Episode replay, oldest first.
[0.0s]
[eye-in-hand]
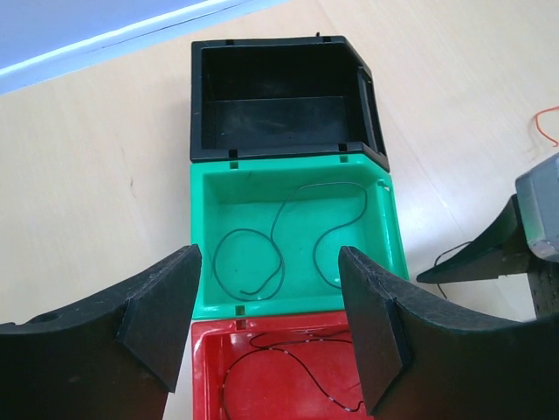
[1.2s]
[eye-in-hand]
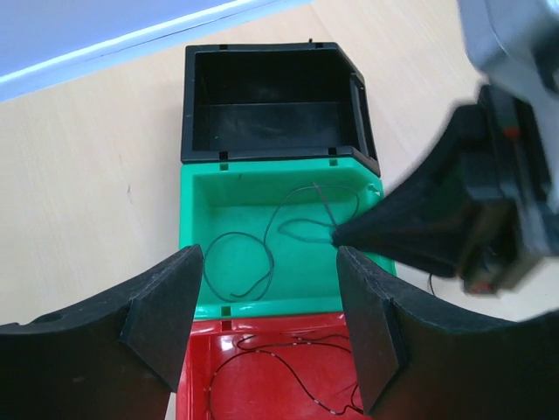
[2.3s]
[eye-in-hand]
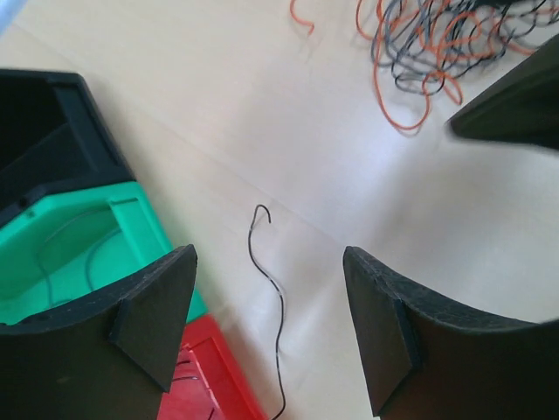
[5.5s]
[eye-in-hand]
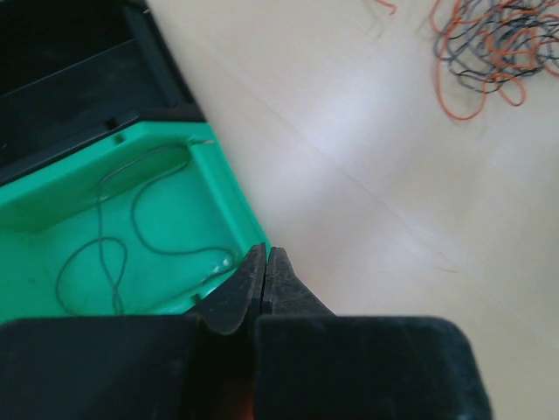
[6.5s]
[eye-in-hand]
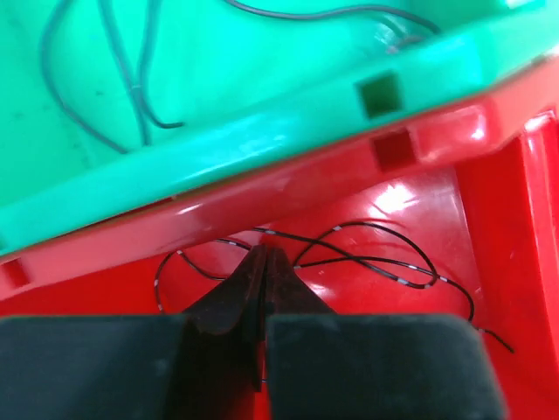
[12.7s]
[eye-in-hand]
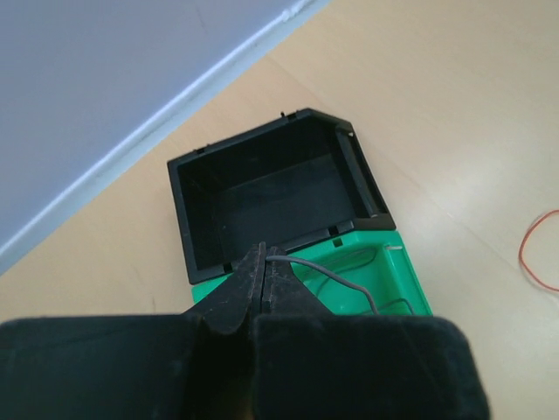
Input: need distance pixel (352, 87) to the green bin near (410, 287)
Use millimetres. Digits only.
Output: 235
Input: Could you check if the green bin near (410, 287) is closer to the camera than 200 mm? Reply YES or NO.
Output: NO
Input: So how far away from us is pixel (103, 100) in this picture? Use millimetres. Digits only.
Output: 372
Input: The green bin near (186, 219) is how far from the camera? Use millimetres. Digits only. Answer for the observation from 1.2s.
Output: 261
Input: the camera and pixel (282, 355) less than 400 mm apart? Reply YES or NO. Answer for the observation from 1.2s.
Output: YES
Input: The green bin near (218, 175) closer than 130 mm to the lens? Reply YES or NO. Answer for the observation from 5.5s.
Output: NO
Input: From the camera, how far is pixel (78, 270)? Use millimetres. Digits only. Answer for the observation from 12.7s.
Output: 387
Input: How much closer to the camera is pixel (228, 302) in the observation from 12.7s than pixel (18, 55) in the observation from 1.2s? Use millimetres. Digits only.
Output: 289
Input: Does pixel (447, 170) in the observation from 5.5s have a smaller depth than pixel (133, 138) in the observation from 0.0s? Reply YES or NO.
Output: YES
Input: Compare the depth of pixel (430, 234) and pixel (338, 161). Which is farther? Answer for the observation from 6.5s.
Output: pixel (430, 234)
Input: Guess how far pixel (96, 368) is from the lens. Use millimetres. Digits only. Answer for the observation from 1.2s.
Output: 66
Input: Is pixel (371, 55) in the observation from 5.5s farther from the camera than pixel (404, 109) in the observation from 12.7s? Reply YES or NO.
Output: NO
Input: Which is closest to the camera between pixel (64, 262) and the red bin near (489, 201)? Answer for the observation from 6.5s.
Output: pixel (64, 262)
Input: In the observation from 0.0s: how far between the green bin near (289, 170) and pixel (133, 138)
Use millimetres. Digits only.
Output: 190
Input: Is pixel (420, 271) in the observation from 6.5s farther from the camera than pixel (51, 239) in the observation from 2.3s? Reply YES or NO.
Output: NO
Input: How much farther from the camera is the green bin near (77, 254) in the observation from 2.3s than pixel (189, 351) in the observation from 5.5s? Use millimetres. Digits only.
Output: 263
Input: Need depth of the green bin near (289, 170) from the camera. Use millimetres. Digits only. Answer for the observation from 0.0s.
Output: 278
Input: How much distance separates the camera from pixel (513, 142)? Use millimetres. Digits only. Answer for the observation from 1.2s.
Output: 132
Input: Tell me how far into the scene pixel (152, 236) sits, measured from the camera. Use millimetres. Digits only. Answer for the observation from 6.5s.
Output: 79
